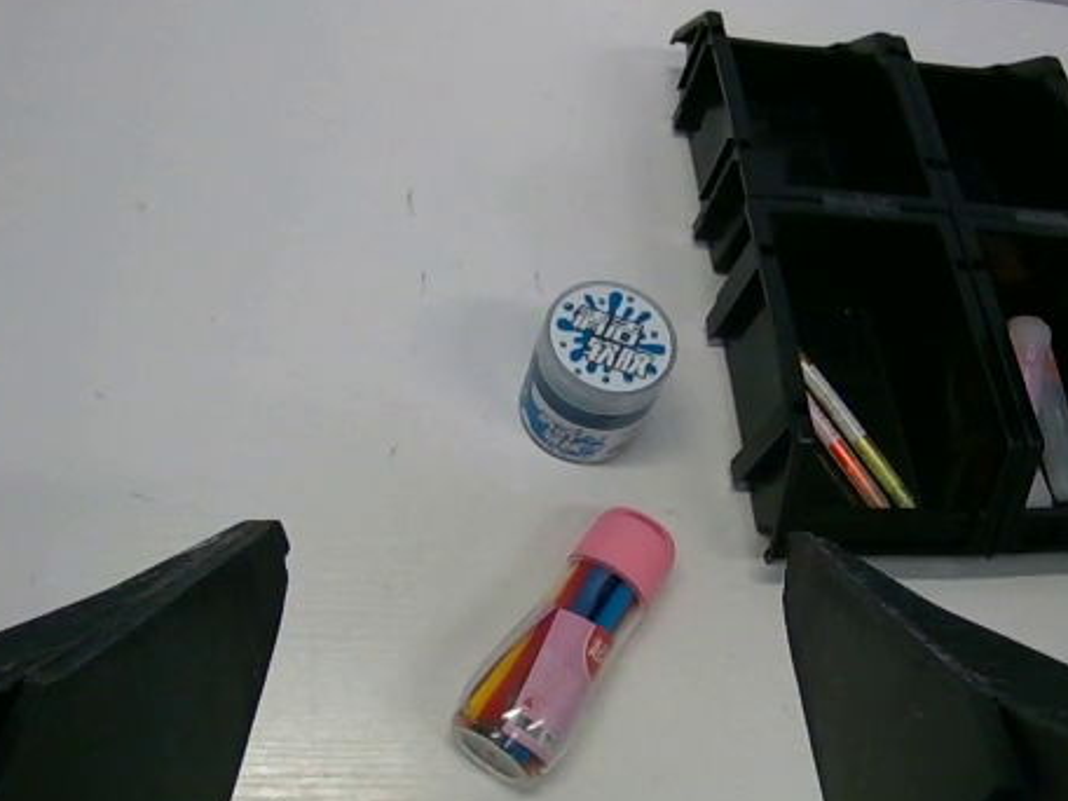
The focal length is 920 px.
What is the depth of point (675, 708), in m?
0.423
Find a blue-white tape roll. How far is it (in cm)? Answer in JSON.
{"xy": [603, 368], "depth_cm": 41.5}
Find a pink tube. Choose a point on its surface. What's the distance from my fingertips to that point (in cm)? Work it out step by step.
Where the fingertips would meet: pixel (529, 549), depth ≈ 14.9 cm
Pink tube: pixel (567, 640), depth ≈ 38.4 cm
Ahead = object depth − fingertip depth = 38.4 − 14.9 = 23.5 cm
Right of the fingertips ≈ 0.7 cm
Down from the fingertips ≈ 6.4 cm
Straight-line distance = √(ahead² + right² + down²) = √(23.5² + 0.7² + 6.4²) = 24.4 cm
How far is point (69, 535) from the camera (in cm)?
40.1
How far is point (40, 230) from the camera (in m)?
0.466
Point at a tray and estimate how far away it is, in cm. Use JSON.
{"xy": [942, 204], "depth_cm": 49.6}
